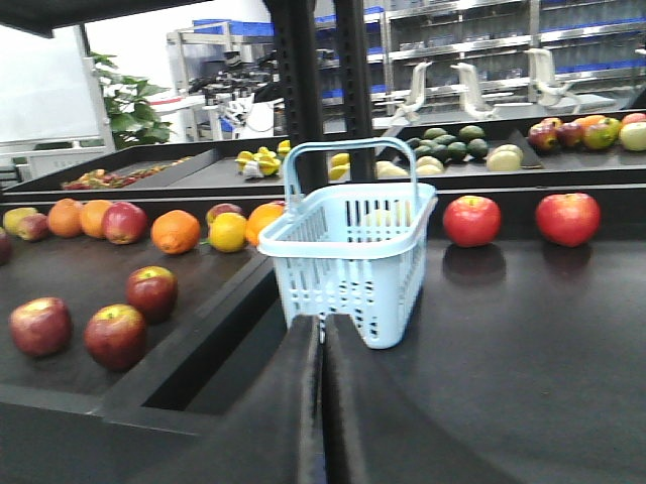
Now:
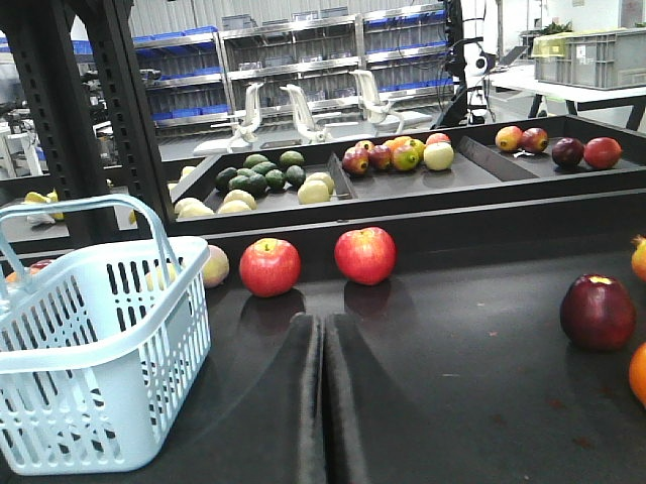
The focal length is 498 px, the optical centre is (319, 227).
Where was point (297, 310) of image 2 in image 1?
[498, 259]
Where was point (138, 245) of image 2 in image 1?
[372, 187]
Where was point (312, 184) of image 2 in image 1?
[502, 154]
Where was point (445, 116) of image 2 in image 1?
[638, 99]
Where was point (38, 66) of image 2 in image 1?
[289, 39]
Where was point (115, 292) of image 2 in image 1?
[349, 225]
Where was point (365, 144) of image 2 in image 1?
[553, 121]
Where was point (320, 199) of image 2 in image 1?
[511, 168]
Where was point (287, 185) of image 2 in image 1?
[468, 157]
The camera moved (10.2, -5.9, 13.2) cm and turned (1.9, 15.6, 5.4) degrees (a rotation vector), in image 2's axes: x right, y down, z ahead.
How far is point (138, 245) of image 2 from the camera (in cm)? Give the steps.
Same point in image 1: (372, 187)
Lens distortion: small
With the camera's turn undone = (372, 187) rotated by (-1.9, -15.6, -5.4) degrees = (232, 205)
Disparity in x = 232 - 138 = 94 px
Pixels from centre = 232 - 319 = -87 px
Depth = (focal length * move right - pixels from centre * move ahead) / disparity = (498 * 10.2 - (-87) * 13.2) / 94 = (5079.6 - (-1148.4)) / 94 = 6228 / 94 = 66.3 cm
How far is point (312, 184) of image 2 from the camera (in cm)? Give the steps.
Same point in image 1: (502, 154)
Lens distortion: small
With the camera's turn undone = (502, 154) rotated by (-1.9, -15.6, -5.4) degrees = (352, 165)
Disparity in x = 352 - 312 = 40 px
Pixels from centre = 352 - 319 = 33 px
Depth = (focal length * move right - pixels from centre * move ahead) / disparity = (498 * 10.2 - 33 * 13.2) / 40 = (5079.6 - 435.6) / 40 = 4644 / 40 = 116.1 cm
